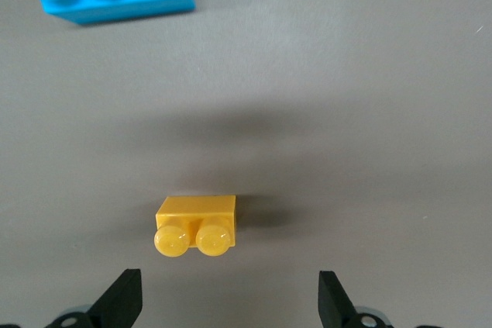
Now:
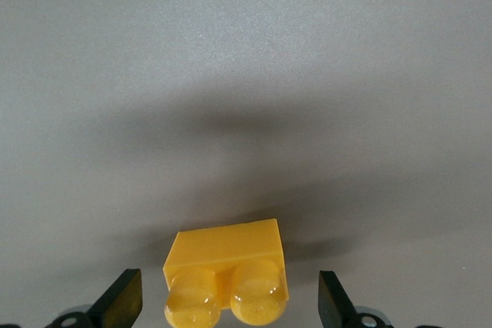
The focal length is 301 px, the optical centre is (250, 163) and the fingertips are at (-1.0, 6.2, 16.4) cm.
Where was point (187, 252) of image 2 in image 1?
[172, 207]
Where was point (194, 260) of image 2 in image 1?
[176, 212]
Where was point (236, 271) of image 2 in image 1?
[202, 221]
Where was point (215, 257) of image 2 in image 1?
[190, 212]
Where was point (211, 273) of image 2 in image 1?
[186, 221]
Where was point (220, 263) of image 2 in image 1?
[192, 216]
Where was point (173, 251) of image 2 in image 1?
[163, 206]
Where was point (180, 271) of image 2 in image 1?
[166, 218]
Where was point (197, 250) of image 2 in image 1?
[178, 207]
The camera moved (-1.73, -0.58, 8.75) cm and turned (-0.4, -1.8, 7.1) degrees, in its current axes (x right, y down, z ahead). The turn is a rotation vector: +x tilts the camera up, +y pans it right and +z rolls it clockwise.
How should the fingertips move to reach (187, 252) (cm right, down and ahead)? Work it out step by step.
In image 1: (172, 207)
Lens distortion: small
Corrected for the turn = (172, 207) rotated by (0.4, 1.8, -7.1) degrees = (188, 213)
Shift in y = 213 - 252 = -39 px
Pixels from centre = 213 - 163 = 50 px
Depth = (focal length * move down - pixels from centre * move ahead) / shift = (301 * (-0.58) - 50 * 8.75) / (-39) = (-174.58 - 437.5) / (-39) = -612.08 / (-39) = 15.7 cm
Right of the camera = (x - centre x) * depth / focal length = (187 - 250) * 15.7 / 301 = -3.3 cm
Down from the camera = (y - centre y) * depth / focal length = (252 - 163) * 15.7 / 301 = 4.6 cm
From the fingertips = (right, down, depth) - fingertips = (-3.3, 4.6, 15.7) - (-1.0, 6.2, 16.4) = (-2.3, -1.6, -0.7) cm
Would closing now pinch that exact spot? maybe
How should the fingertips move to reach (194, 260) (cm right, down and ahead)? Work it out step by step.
In image 1: (176, 212)
Lens distortion: small
Corrected for the turn = (176, 212) rotated by (0.4, 1.8, -7.1) degrees = (192, 218)
Shift in y = 218 - 260 = -42 px
Pixels from centre = 218 - 163 = 55 px
Depth = (focal length * move down - pixels from centre * move ahead) / shift = (301 * (-0.58) - 55 * 8.75) / (-42) = (-174.58 - 481.25) / (-42) = -655.83 / (-42) = 15.6 cm
Right of the camera = (x - centre x) * depth / focal length = (194 - 250) * 15.6 / 301 = -2.9 cm
Down from the camera = (y - centre y) * depth / focal length = (260 - 163) * 15.6 / 301 = 5.0 cm
From the fingertips = (right, down, depth) - fingertips = (-2.9, 5.0, 15.6) - (-1.0, 6.2, 16.4) = (-1.9, -1.2, -0.8) cm
Would closing now pinch that exact spot? maybe
